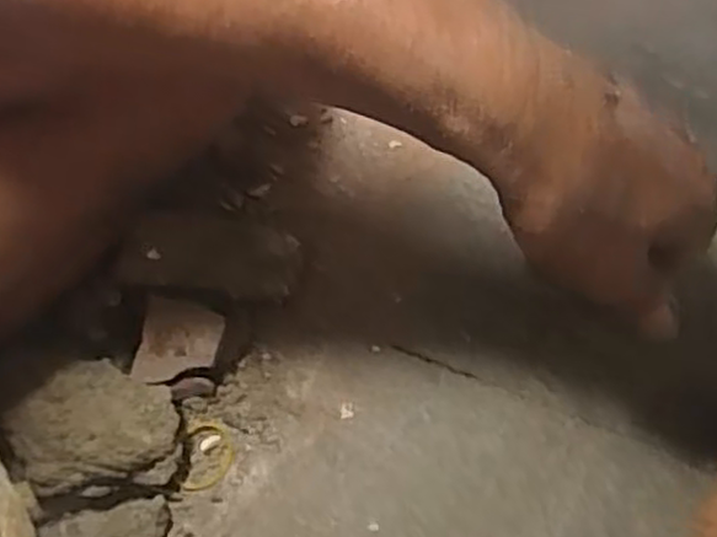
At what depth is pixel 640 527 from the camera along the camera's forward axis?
1.253 ft

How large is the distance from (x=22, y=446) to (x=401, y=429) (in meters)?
0.169

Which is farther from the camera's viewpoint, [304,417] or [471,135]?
[304,417]

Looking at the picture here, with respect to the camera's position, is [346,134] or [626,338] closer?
[626,338]

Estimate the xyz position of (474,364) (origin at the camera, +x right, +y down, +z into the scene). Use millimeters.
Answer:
(57, 47, 413)

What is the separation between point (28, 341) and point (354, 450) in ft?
0.519

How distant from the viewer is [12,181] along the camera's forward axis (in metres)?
0.342

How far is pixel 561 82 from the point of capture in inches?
10.59

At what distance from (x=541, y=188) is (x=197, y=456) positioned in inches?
8.84

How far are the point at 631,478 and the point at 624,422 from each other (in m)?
0.027

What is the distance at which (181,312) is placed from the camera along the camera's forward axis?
41.3 cm

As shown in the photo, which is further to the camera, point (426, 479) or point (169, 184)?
point (169, 184)

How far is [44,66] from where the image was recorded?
317 millimetres

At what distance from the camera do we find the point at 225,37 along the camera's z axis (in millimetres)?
274

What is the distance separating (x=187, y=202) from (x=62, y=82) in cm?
12.0

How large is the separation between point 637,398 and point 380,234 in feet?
0.503

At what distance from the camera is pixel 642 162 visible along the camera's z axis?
28.4 centimetres

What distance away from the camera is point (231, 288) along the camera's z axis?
1.363ft

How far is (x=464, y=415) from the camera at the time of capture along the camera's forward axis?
40.6 cm

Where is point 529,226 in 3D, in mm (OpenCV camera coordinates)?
(59, -14, 289)

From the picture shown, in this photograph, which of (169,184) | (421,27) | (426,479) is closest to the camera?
(421,27)

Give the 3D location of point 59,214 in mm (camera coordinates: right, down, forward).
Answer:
(-118, -21, 361)

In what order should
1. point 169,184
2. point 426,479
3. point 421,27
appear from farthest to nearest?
point 169,184 → point 426,479 → point 421,27
